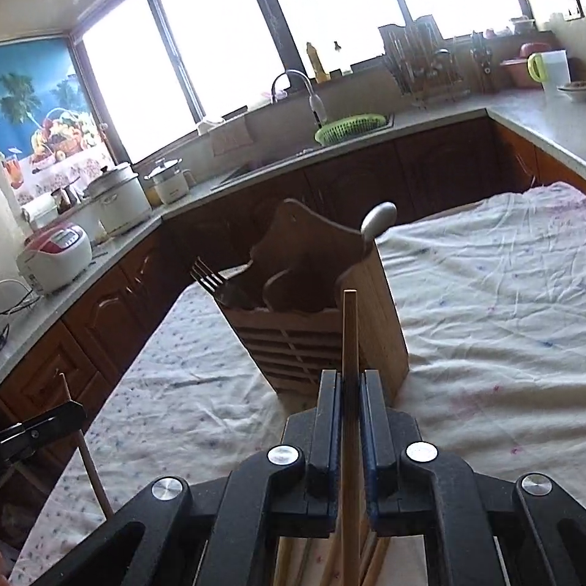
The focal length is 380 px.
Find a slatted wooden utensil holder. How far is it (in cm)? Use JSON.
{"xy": [308, 256], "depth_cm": 33.9}
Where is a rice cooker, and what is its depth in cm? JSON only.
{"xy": [117, 193], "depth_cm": 146.6}
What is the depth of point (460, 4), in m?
1.484
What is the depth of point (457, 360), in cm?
34.7
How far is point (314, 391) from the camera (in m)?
0.362
